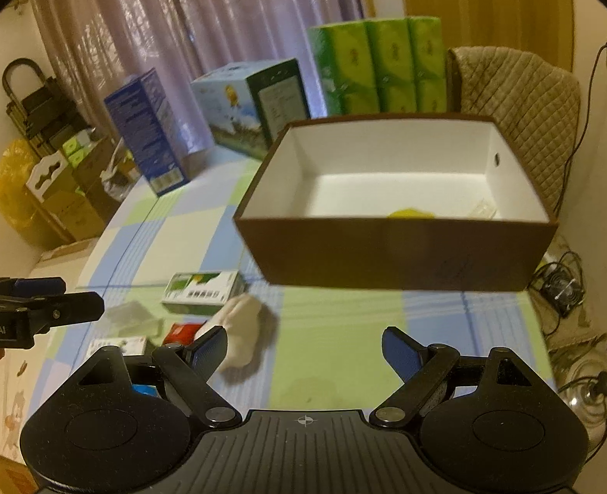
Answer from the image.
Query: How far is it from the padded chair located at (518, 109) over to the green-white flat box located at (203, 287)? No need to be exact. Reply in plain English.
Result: The estimated distance from the green-white flat box located at (203, 287) to the padded chair located at (518, 109) is 0.78 m.
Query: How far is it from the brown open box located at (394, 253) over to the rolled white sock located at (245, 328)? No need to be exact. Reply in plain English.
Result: The estimated distance from the rolled white sock located at (245, 328) to the brown open box located at (394, 253) is 0.17 m.
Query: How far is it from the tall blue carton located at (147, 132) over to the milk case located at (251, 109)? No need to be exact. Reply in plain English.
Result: The estimated distance from the milk case located at (251, 109) to the tall blue carton located at (147, 132) is 0.23 m.
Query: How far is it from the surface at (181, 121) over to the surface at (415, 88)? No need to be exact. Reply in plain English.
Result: The estimated distance from the surface at (415, 88) to the surface at (181, 121) is 1.43 m.
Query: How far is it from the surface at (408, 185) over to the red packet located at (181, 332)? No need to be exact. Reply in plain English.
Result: The estimated distance from the red packet located at (181, 332) to the surface at (408, 185) is 0.41 m.
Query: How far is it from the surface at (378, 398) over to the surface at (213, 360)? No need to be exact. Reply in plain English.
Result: The estimated distance from the surface at (213, 360) to the surface at (378, 398) is 0.21 m.
